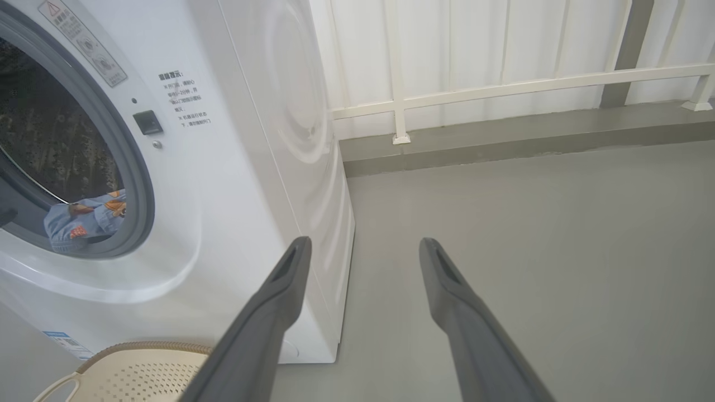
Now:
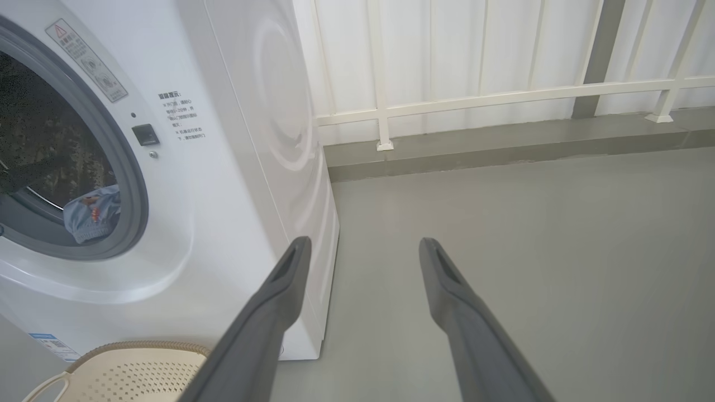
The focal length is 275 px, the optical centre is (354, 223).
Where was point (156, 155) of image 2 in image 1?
[160, 145]
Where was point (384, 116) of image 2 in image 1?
[400, 108]
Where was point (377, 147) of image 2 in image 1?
[394, 141]
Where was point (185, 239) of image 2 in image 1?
[194, 237]
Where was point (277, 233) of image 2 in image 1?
[291, 231]
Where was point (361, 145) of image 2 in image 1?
[376, 139]
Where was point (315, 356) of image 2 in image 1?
[331, 360]
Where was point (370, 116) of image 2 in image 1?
[386, 109]
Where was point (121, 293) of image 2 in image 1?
[131, 293]
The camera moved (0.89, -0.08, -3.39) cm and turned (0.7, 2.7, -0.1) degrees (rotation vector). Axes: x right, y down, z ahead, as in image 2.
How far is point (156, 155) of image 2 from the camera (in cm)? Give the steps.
Same point in image 1: (160, 145)
Lens distortion: small
Without the rotation = (160, 145) rotated by (-0.7, -2.7, 0.1) degrees = (141, 146)
Disparity in x = 141 - 156 = -15 px
Pixels from centre = 141 - 354 = -213 px
Depth = (focal length * move right - pixels from centre * move ahead) / disparity = (275 * 0.89 - (-213) * (-3.39)) / (-15) = (244.75 - 722.07) / (-15) = -477.32 / (-15) = 31.8 cm
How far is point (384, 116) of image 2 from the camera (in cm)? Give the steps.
Same point in image 1: (400, 108)
Lens distortion: small
Without the rotation = (400, 108) rotated by (-0.7, -2.7, 0.1) degrees = (387, 113)
Disparity in x = 387 - 384 = 3 px, too small to triangulate
Estimated depth ≈ 116.1 cm
